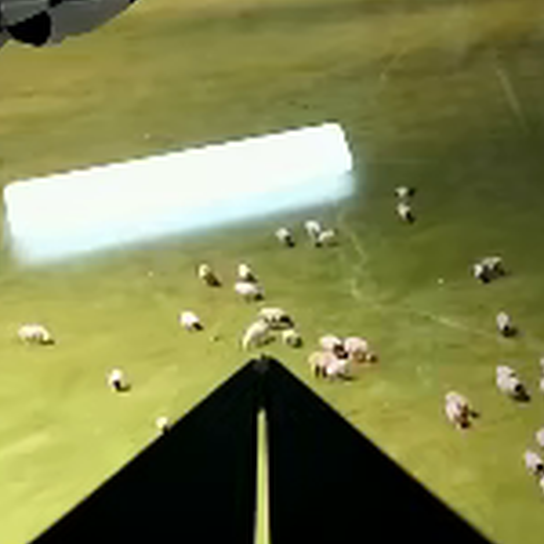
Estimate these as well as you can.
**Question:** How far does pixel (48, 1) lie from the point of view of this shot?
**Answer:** About 19.4 in from the camera.

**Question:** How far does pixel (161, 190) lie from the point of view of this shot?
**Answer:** About 20.2 in from the camera.

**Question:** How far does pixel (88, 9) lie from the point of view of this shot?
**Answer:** About 20.0 in from the camera.

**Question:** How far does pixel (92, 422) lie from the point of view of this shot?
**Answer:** About 16.9 in from the camera.

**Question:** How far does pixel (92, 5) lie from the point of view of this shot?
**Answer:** About 19.9 in from the camera.

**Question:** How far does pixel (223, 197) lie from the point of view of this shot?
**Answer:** About 20.3 in from the camera.

